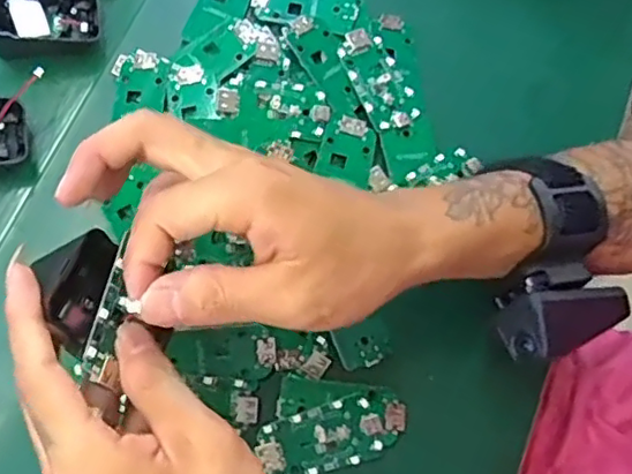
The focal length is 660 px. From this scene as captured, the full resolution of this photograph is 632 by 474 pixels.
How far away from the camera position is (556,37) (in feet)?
1.426

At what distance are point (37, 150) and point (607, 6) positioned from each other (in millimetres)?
373

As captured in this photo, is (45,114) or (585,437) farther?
(585,437)

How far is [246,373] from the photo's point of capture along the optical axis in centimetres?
34.1

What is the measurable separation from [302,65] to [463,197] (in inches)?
5.41

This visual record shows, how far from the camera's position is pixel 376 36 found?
407 mm

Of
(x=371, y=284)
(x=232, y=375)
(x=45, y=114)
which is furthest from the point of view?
(x=45, y=114)

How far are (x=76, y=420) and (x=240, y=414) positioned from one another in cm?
13.0

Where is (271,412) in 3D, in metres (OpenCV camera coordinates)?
(-0.026, 0.089, 0.343)

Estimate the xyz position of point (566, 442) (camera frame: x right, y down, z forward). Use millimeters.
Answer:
(149, 126, 456)

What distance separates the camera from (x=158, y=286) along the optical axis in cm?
24.6

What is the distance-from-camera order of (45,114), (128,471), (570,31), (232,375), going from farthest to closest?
(570,31)
(45,114)
(232,375)
(128,471)

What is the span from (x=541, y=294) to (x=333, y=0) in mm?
212

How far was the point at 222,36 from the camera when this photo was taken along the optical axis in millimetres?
377

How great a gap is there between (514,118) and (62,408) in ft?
1.059

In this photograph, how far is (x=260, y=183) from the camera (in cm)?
24.5

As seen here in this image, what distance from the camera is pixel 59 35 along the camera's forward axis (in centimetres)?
36.7

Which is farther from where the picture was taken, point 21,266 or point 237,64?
point 237,64

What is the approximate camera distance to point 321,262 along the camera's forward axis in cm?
25.5

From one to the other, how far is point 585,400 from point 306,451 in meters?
0.213

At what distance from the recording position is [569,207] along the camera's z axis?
318 mm

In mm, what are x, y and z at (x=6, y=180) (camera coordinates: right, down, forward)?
(-190, -34, 371)

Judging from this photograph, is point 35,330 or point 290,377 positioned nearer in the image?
point 35,330
